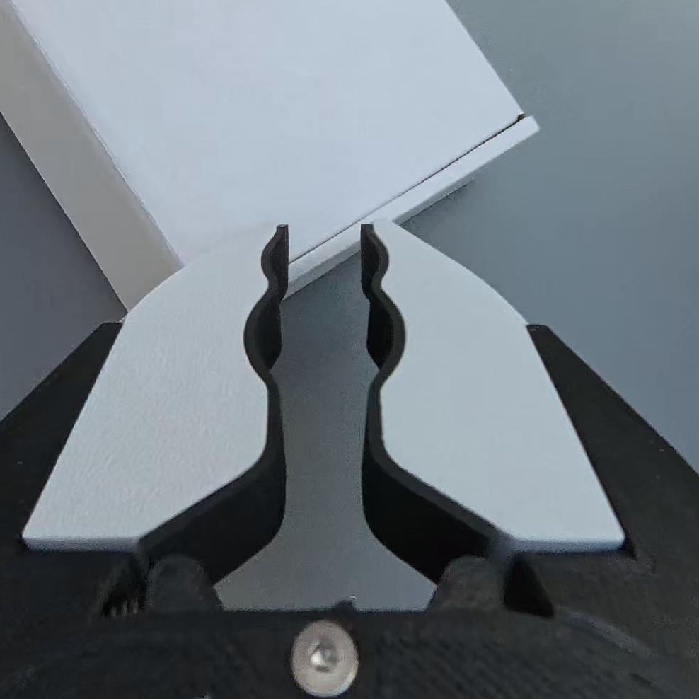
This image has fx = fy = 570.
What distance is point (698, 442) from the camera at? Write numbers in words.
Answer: Two hundred twenty-one millimetres
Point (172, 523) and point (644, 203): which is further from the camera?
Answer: Point (644, 203)
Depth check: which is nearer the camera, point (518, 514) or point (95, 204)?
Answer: Point (518, 514)
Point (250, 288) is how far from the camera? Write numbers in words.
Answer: One hundred two millimetres
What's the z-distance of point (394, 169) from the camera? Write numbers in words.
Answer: One hundred fifty-four millimetres
